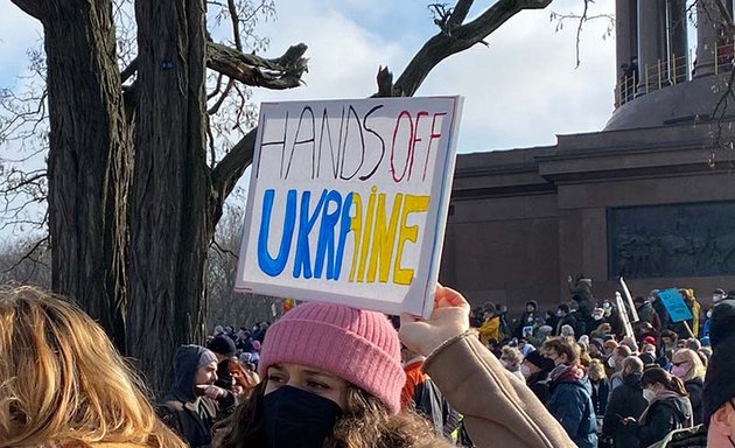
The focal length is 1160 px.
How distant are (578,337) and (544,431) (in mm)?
16088

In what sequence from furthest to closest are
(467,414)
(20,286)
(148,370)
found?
(148,370), (467,414), (20,286)

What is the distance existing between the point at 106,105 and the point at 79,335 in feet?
20.6

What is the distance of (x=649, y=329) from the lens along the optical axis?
17.6m

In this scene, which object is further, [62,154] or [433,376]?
[62,154]

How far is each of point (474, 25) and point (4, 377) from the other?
25.8ft

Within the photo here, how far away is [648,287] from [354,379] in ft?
75.7

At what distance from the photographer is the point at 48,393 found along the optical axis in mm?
1580

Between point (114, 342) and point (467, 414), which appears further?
point (114, 342)

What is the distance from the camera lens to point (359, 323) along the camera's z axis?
288 centimetres

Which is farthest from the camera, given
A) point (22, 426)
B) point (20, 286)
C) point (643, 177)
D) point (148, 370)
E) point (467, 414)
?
point (643, 177)

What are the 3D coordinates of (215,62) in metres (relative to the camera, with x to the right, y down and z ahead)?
(-1.23, -1.30, 9.36)

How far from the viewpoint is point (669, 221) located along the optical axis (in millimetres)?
25469

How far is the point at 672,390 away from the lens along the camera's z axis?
805 centimetres

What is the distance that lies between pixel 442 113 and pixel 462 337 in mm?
612

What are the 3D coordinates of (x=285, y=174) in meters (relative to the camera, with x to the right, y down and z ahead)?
(-0.23, -0.14, 3.26)

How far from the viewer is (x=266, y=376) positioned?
2844mm

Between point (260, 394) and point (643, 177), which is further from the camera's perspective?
point (643, 177)

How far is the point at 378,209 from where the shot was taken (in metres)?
3.06

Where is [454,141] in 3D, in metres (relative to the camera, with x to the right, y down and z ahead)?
(0.22, -0.21, 2.97)

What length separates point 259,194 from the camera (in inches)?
131

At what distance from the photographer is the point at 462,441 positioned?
8.86m

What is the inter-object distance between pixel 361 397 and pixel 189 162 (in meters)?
5.25
